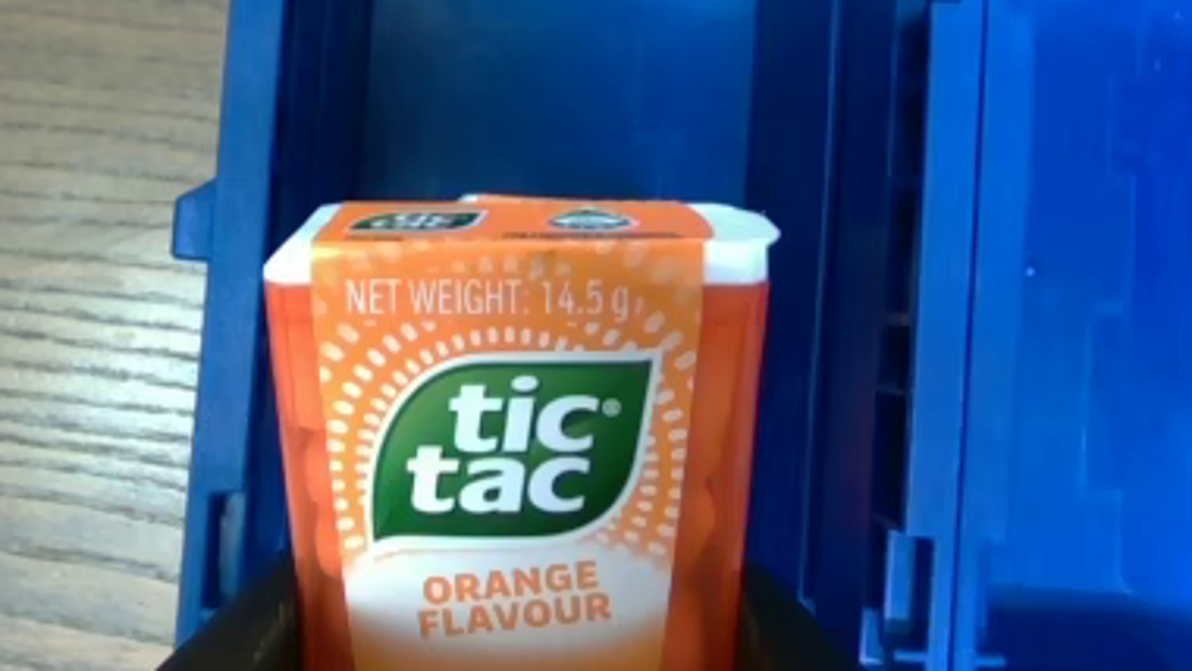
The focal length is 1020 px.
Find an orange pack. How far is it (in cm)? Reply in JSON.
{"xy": [516, 337], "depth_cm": 6.8}
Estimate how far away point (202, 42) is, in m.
0.213
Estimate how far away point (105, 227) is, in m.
0.210
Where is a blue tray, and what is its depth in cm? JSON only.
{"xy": [1055, 17], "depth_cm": 21.4}
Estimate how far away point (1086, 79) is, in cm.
21.4
